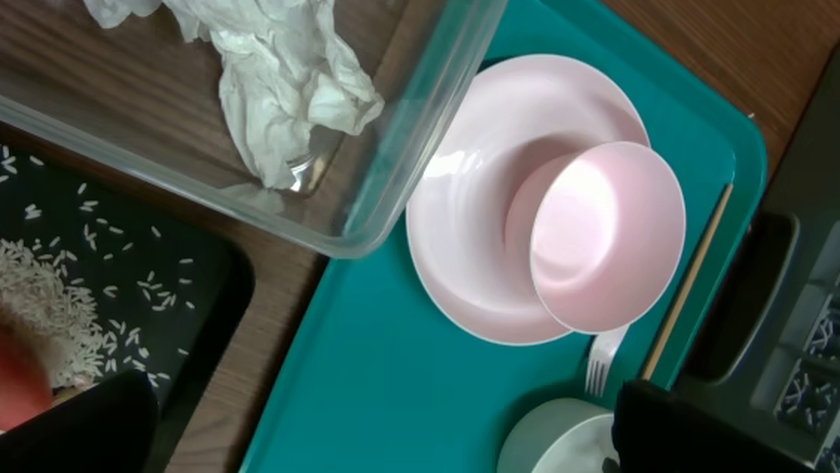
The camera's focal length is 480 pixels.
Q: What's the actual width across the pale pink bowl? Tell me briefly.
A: 117 millimeters wide.
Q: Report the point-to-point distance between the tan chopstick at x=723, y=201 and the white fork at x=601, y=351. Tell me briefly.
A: Just about 160 millimeters.
